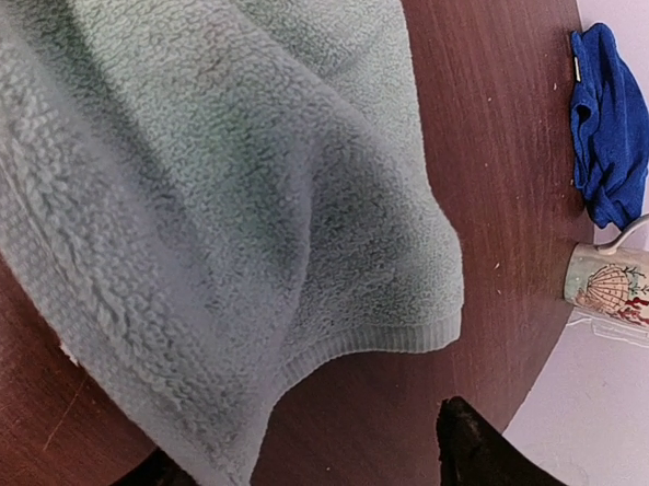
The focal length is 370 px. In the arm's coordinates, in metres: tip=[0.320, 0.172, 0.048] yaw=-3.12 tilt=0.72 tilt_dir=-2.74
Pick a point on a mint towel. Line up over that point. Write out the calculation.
Mint towel: at (203, 195)
Where the gripper would land: (276, 375)
Gap right in the picture ≈ -0.020 m
Gap up in the picture ≈ 0.061 m
Picture right, in the arm's axes = (cos(yaw), sin(yaw)) = (cos(-3.12), sin(-3.12)) = (-1.000, -0.022)
Picture up, in the arm's axes = (-sin(yaw), cos(yaw)) = (0.022, -1.000)
Move = gap right × picture right + gap up × picture up = -0.020 × (-1.000, -0.022) + 0.061 × (0.022, -1.000) = (0.021, -0.061) m
New position = tip + move = (0.320, 0.172) + (0.021, -0.061) = (0.341, 0.111) m
Length of the move = √(0.021² + (-0.061)²) = 0.065 m
Already lined up (within 0.02 m)? 0.065 ≥ 0.02, so no
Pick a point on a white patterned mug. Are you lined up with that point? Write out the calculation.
White patterned mug: at (621, 284)
Where the gripper would land: (276, 375)
Gap right in the picture ≈ 0.376 m
Gap up in the picture ≈ -0.054 m (measured in the arm's xy plane; from this camera angle, the point appears above the landing spot)
Picture right, in the arm's axes = (cos(yaw), sin(yaw)) = (cos(-3.12), sin(-3.12)) = (-1.000, -0.022)
Picture up, in the arm's axes = (-sin(yaw), cos(yaw)) = (0.022, -1.000)
Move = gap right × picture right + gap up × picture up = 0.376 × (-1.000, -0.022) + (-0.054) × (0.022, -1.000) = (-0.377, 0.046) m
New position = tip + move = (0.320, 0.172) + (-0.377, 0.046) = (-0.057, 0.218) m
Length of the move = √((-0.377)² + 0.046²) = 0.380 m
Lined up (within 0.02 m)? 0.380 ≥ 0.02, so no
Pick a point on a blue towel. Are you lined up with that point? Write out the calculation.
Blue towel: at (611, 125)
Where the gripper would land: (276, 375)
Gap right in the picture ≈ 0.372 m
Gap up in the picture ≈ 0.113 m
Picture right, in the arm's axes = (cos(yaw), sin(yaw)) = (cos(-3.12), sin(-3.12)) = (-1.000, -0.022)
Picture up, in the arm's axes = (-sin(yaw), cos(yaw)) = (0.022, -1.000)
Move = gap right × picture right + gap up × picture up = 0.372 × (-1.000, -0.022) + 0.113 × (0.022, -1.000) = (-0.370, -0.121) m
New position = tip + move = (0.320, 0.172) + (-0.370, -0.121) = (-0.050, 0.051) m
Length of the move = √((-0.370)² + (-0.121)²) = 0.389 m
Lined up (within 0.02 m)? 0.389 ≥ 0.02, so no
